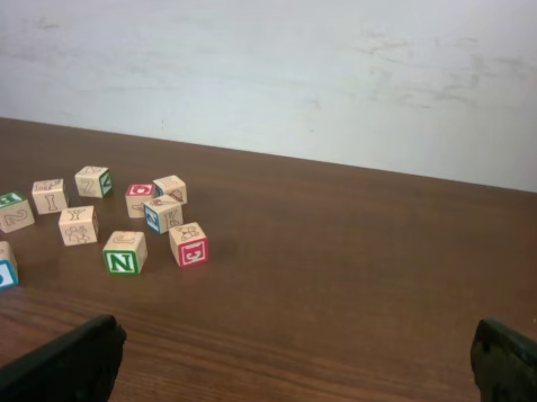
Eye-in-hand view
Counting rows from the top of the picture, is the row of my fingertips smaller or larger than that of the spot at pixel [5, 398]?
smaller

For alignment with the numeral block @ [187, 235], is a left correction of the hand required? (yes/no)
yes

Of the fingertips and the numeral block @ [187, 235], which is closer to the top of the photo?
the numeral block @ [187, 235]

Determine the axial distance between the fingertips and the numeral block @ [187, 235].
approximately 0.244 m

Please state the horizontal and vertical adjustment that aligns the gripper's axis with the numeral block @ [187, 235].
0.109 m to the left, then 0.111 m down

